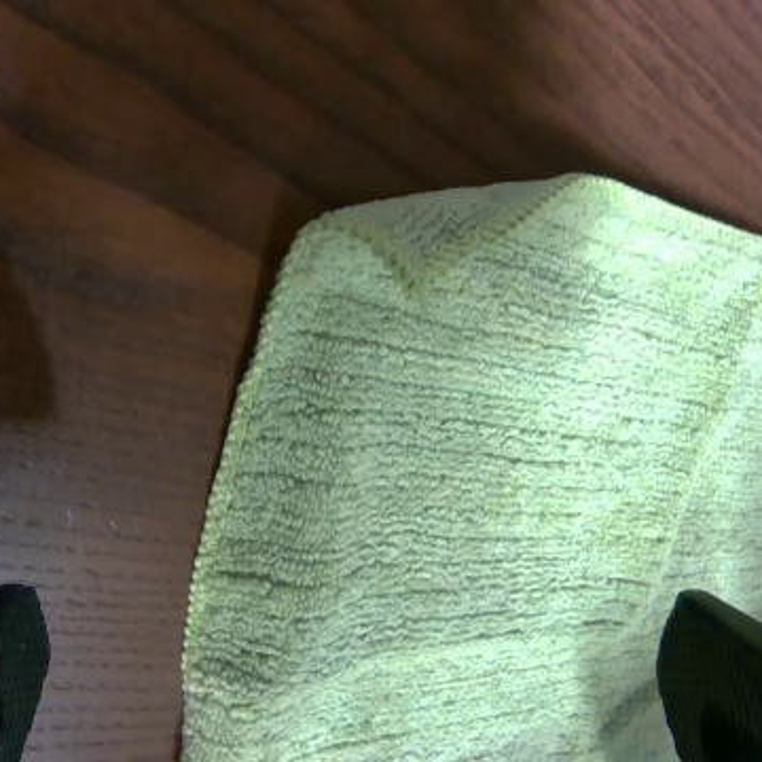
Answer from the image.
the lime-green cloth near (583, 413) horizontal offset from tool tip	6.1 centimetres right
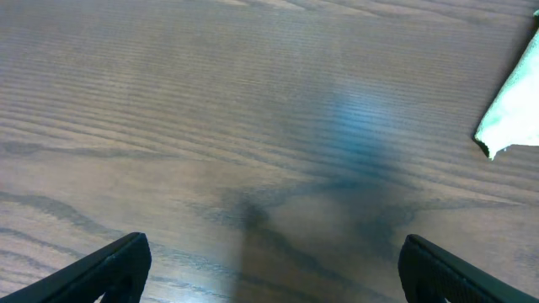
the lime-green cloth near (508, 129) horizontal offset from tool tip	18.5 centimetres right
